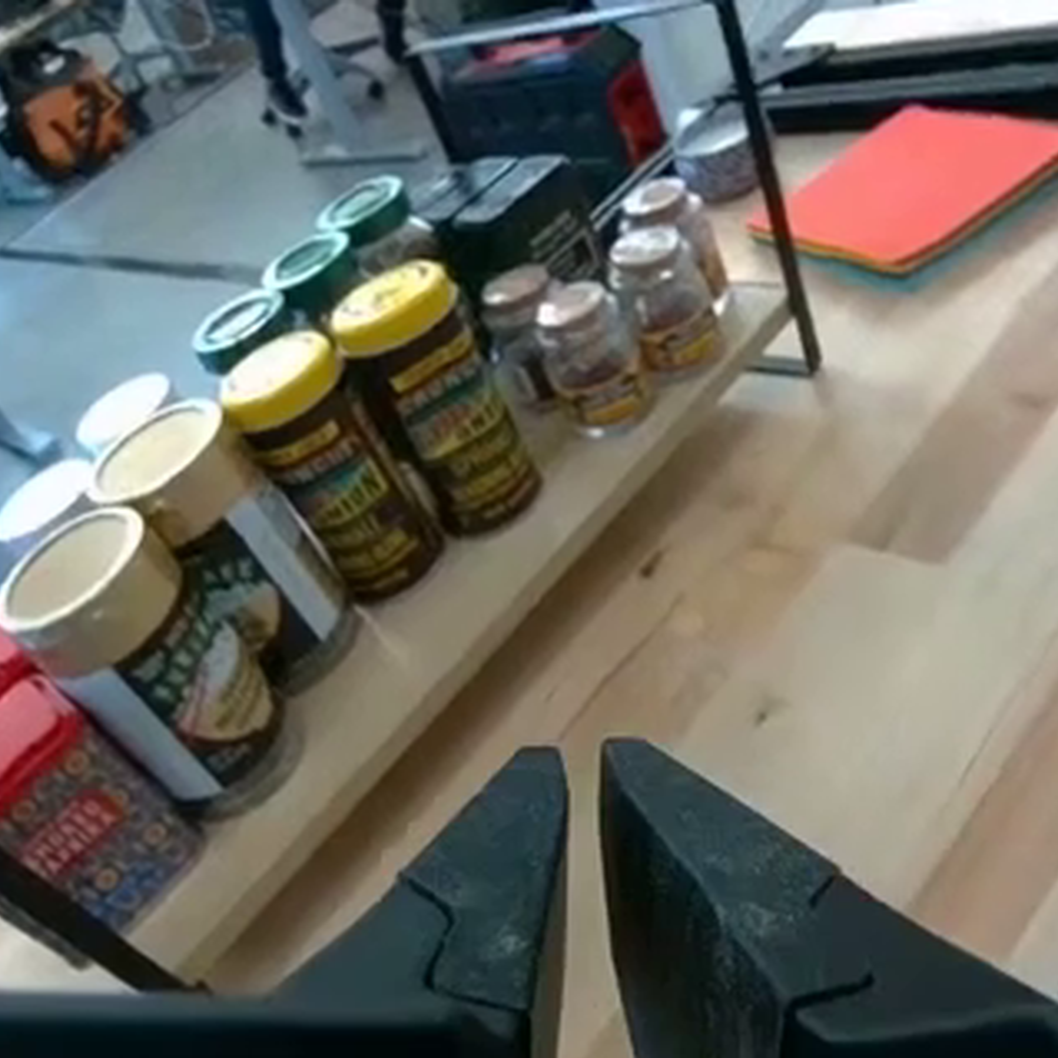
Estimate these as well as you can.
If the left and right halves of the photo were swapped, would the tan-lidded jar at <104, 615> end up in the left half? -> no
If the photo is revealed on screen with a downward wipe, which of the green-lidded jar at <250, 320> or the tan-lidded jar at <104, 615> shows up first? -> the green-lidded jar
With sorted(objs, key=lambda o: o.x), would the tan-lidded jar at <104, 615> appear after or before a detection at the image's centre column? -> before
